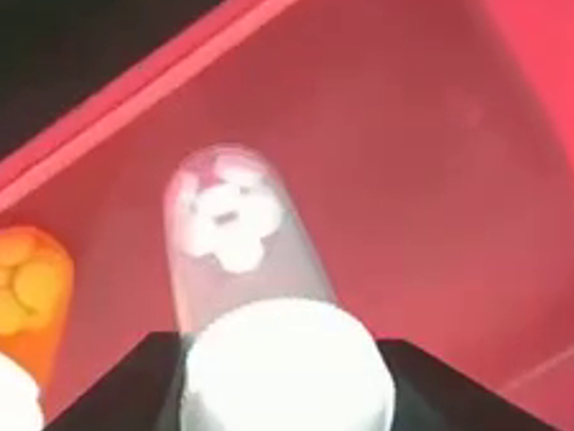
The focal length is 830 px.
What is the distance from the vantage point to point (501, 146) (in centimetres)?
17.8

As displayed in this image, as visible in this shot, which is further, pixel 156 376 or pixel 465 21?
pixel 465 21

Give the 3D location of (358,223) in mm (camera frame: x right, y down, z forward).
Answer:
(15, 2, 182)

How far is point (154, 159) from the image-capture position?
172 mm

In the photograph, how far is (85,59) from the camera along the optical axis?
6.43 inches

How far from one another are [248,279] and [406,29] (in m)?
0.080

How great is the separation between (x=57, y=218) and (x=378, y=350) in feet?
0.317

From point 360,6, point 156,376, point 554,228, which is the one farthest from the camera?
point 554,228

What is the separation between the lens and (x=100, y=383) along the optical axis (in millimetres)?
87

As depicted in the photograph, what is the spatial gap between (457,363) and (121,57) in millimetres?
104

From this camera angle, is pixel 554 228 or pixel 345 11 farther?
pixel 554 228

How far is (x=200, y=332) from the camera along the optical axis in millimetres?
100

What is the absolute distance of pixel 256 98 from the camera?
169 millimetres

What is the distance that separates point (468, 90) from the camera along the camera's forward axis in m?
0.173

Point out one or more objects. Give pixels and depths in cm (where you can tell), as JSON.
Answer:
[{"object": "clear medicine bottle", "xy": [233, 233]}, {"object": "amber bottle", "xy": [11, 294], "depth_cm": 16.1}]

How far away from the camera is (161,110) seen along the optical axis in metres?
0.168

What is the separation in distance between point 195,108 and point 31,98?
3.3 centimetres

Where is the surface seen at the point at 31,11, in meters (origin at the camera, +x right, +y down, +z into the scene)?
(-0.050, -0.040, 0.159)
